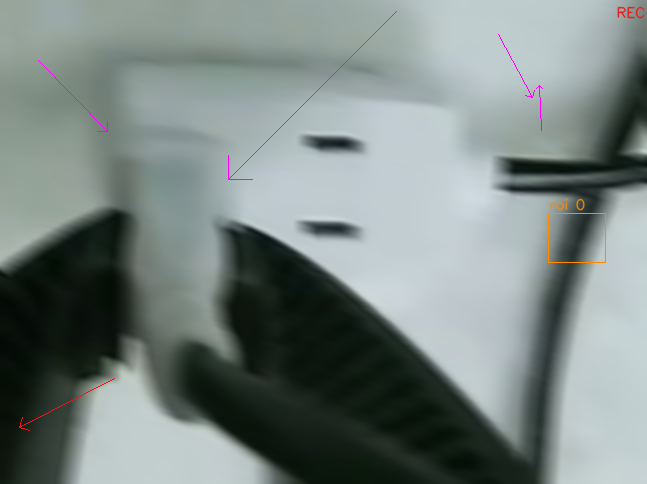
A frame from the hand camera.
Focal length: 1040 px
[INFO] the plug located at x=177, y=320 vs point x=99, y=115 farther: point x=99, y=115
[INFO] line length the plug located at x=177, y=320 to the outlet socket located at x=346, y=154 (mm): 40
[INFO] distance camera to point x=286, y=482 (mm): 92
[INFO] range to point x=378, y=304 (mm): 155
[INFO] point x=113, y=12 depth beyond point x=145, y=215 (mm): 25
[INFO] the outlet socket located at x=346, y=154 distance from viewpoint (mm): 144
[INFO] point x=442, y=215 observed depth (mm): 150
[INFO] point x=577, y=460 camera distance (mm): 185
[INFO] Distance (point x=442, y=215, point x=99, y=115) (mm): 53
